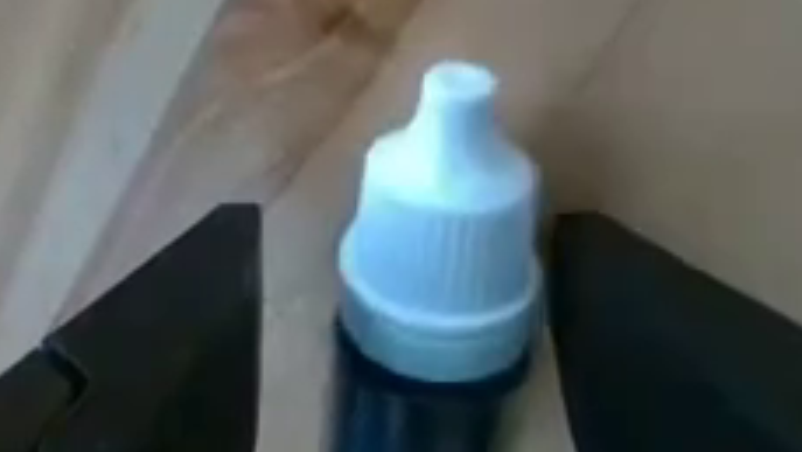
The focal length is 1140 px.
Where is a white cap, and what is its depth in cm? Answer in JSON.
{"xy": [439, 240], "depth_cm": 9.2}
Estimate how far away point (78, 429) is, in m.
0.063
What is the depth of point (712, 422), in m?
0.075
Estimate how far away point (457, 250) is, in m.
0.093
